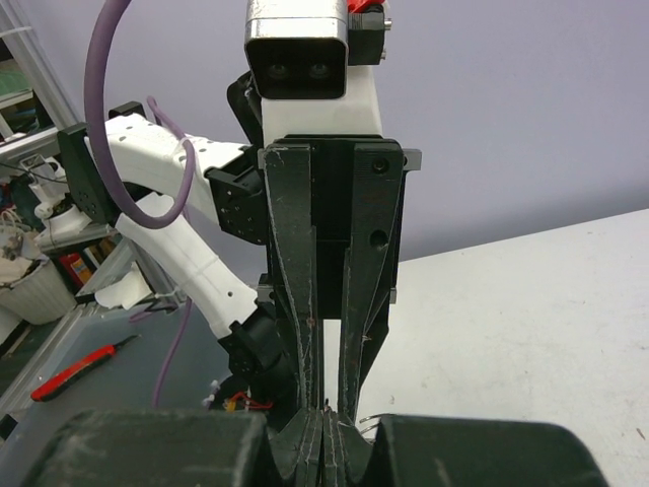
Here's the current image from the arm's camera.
- What distance separates the spot at pixel x=594, y=162 from the camera (inches)?
- ~28.1 inches.
- Checking: how far is the spot at pixel x=67, y=114 from my camera right now (inches)?
- ~26.2 inches.
- Does the spot at pixel x=426, y=411 or the spot at pixel x=476, y=139 sit farther from the camera?
- The spot at pixel x=476, y=139.
